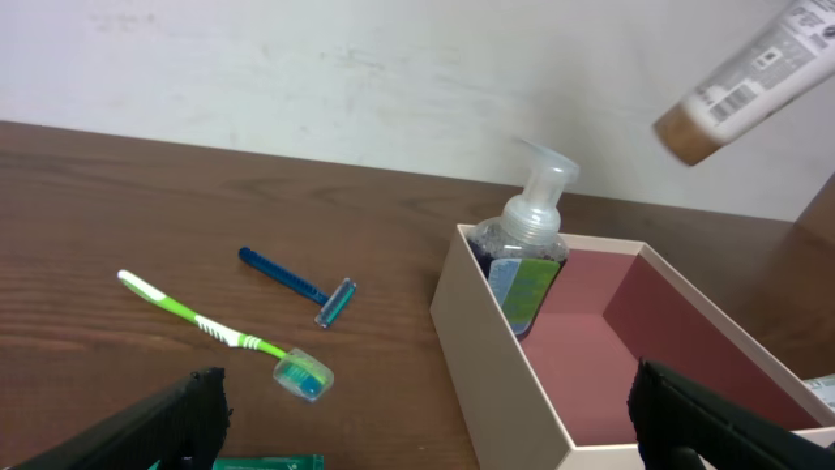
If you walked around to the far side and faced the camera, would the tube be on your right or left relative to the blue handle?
left
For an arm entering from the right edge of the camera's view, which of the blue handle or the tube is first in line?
the tube
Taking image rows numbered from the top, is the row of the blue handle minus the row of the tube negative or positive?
positive
